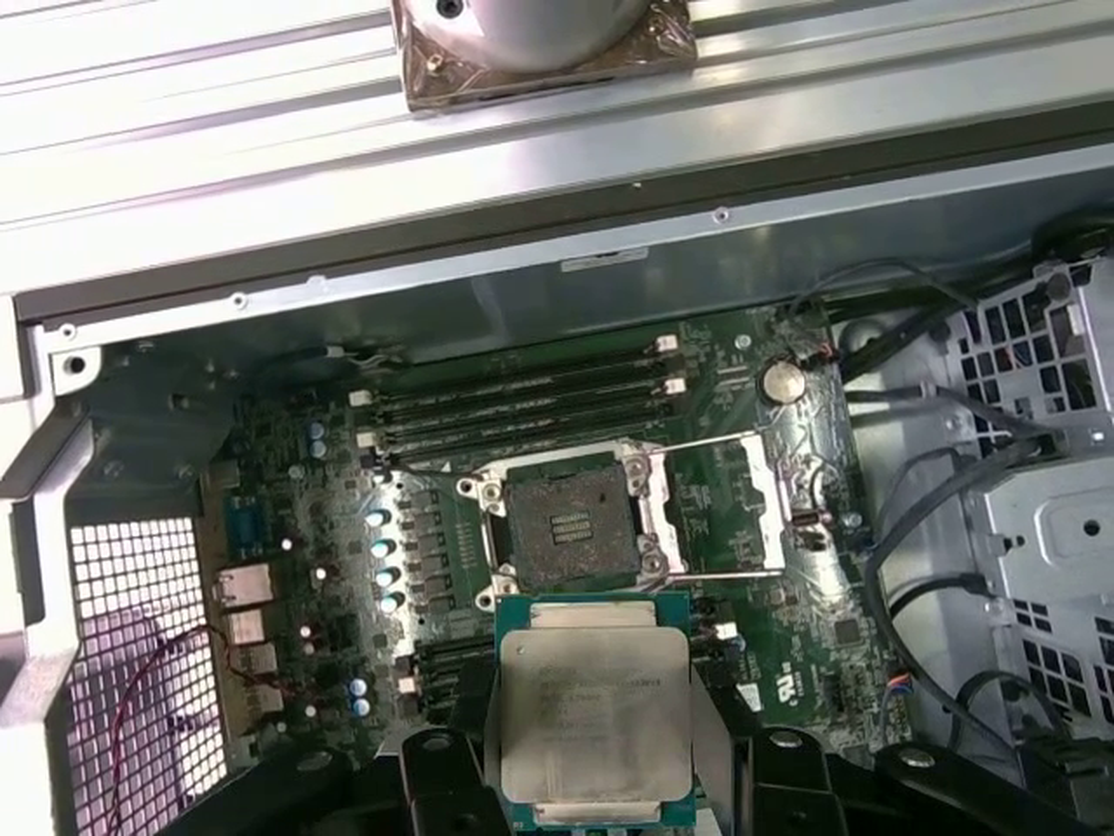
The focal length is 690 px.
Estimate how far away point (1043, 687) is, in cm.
32.1
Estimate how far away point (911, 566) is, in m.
0.34
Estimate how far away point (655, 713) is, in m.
0.16
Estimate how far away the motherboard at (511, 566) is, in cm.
31.9
